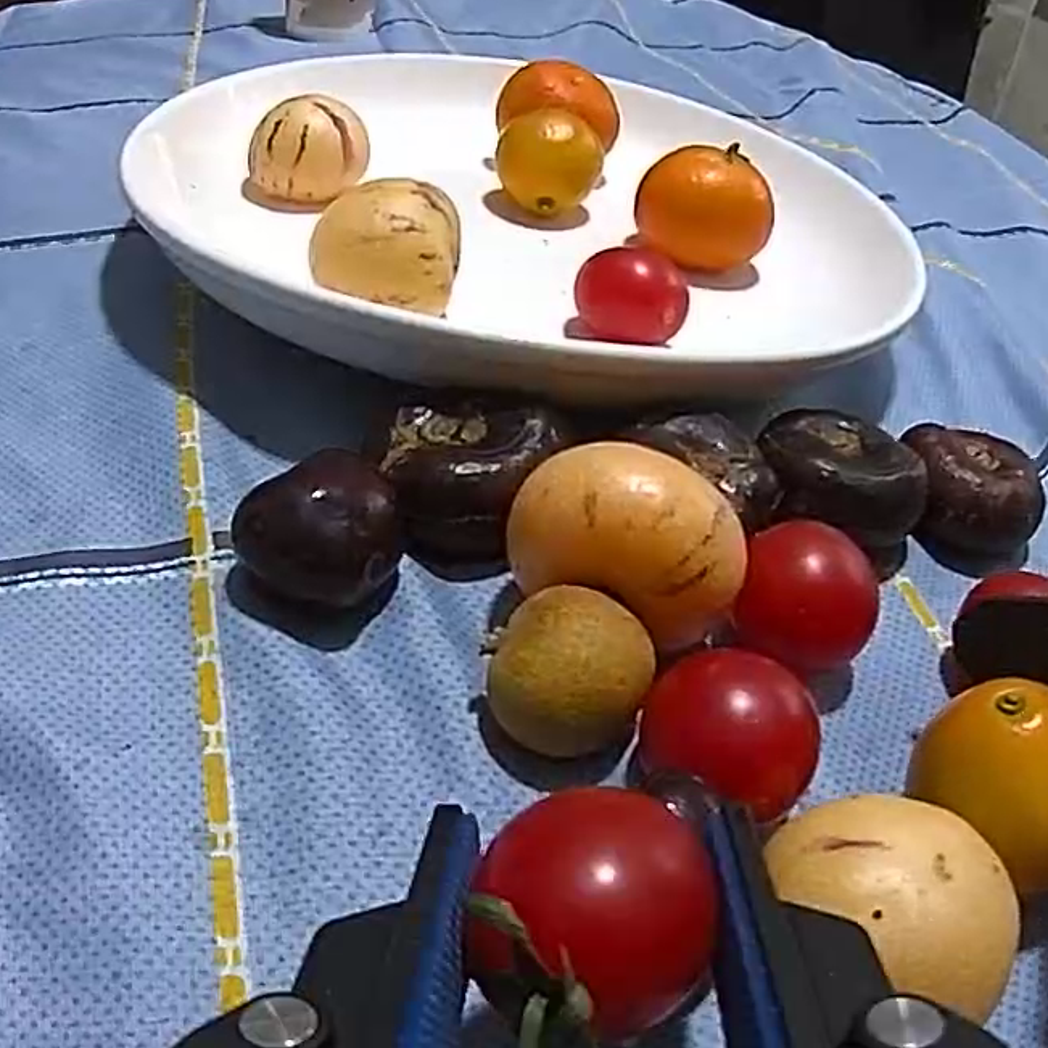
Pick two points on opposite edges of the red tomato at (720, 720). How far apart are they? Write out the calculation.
True size ≈ 2.9 cm
Opposite edges: (651, 692), (816, 760)
Size in the image = √((816 − 651)² + (760 − 692)²) = 178 px
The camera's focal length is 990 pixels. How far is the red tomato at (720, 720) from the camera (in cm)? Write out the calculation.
Distance = focal length × true size ÷ size in the image = 990 × 2.9 ÷ 178 = 16.1 cm
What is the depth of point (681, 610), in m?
0.17
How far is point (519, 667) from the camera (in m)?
0.16
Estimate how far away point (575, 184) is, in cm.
31.6
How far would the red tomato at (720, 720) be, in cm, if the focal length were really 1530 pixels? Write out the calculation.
Distance = focal length × true size ÷ size in the image = 1530 × 2.9 ÷ 178 = 24.9 cm
